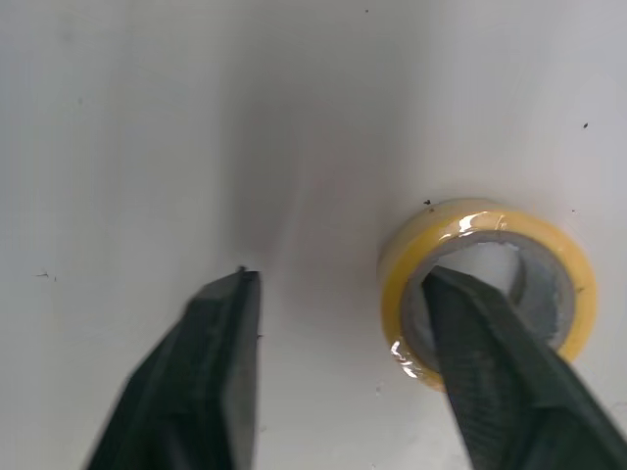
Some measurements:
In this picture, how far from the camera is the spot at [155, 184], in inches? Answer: 3.9in
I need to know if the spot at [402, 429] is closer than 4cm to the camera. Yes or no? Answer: No
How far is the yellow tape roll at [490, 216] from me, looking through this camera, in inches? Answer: 3.6in
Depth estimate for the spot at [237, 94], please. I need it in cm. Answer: 9.1cm
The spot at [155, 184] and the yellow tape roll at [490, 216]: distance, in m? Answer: 0.083m
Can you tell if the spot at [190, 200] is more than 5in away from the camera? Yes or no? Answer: No
